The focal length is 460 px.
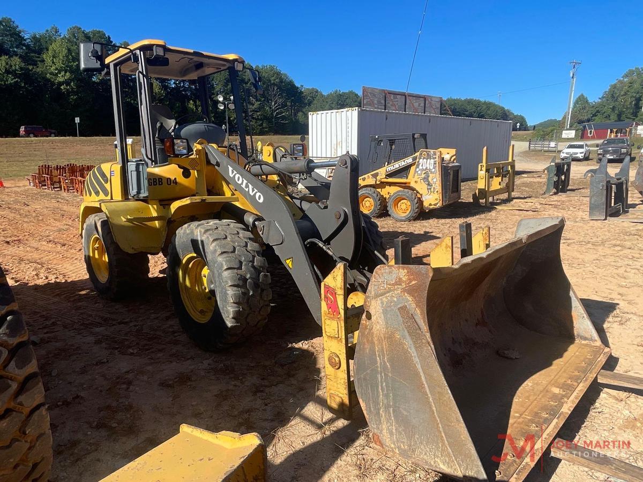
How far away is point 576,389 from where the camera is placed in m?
2.93

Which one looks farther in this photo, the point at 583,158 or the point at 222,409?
the point at 583,158

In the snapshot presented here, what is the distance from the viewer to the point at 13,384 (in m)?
1.81

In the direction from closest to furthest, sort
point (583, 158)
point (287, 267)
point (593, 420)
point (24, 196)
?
point (593, 420), point (287, 267), point (24, 196), point (583, 158)

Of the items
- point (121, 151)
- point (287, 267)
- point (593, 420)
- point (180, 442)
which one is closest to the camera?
point (180, 442)

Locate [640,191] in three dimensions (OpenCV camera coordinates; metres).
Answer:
(8.85, -1.36, 12.64)

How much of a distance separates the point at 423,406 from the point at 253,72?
4311mm

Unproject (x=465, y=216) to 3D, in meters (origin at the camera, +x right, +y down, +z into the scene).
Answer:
(3.77, -0.65, 11.94)

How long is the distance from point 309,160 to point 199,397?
2.24 meters

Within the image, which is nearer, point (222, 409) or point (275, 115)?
point (222, 409)

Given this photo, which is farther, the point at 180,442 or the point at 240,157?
the point at 240,157

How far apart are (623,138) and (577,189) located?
2036 centimetres

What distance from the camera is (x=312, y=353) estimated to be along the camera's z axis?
402cm

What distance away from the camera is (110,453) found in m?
2.75

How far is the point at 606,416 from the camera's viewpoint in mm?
3029

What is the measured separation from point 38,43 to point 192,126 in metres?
77.0

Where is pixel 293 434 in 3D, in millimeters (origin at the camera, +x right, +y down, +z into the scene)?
(-177, 1242, 2918)

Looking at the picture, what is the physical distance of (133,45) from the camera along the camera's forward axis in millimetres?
4539

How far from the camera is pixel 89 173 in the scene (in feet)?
18.5

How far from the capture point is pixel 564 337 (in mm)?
3713

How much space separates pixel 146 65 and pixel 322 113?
12.9 meters

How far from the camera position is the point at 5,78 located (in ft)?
139

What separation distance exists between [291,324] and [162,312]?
4.90ft
